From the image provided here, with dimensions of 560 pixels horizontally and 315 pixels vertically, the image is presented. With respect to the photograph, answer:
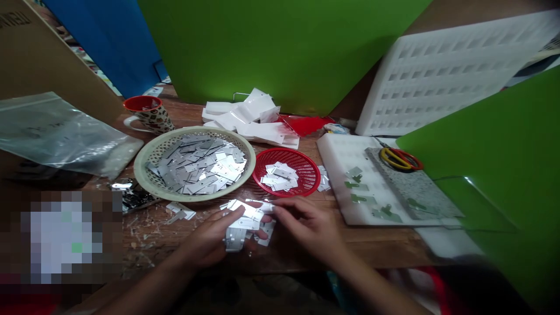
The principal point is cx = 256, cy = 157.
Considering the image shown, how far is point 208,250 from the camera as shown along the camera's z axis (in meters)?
0.202

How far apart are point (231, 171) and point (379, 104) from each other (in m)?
0.532

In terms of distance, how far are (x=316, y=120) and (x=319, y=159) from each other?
0.871 ft

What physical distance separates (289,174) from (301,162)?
0.057 metres

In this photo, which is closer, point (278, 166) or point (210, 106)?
point (278, 166)

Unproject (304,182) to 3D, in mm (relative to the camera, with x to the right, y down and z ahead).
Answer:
(133, 94, 383)

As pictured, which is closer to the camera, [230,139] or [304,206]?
[304,206]

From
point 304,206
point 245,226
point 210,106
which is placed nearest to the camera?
point 304,206

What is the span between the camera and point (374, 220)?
0.932 ft

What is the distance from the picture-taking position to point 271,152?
0.372 metres

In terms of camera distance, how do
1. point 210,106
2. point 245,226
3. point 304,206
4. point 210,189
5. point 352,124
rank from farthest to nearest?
point 352,124 → point 210,106 → point 210,189 → point 245,226 → point 304,206

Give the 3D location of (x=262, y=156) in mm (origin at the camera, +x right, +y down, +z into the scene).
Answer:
(15, 1, 372)

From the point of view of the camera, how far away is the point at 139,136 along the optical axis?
0.419 meters

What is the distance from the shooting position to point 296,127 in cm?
54.9

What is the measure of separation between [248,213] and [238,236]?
0.048m

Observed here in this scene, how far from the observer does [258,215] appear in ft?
0.821

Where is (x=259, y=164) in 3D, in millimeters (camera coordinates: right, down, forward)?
(6, 30, 377)

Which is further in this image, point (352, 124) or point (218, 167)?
point (352, 124)

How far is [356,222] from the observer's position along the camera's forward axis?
0.995 ft

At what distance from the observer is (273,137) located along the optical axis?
16.52 inches

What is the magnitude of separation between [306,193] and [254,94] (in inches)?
17.37

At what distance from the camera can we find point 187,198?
0.781 feet

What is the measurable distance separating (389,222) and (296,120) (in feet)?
1.615
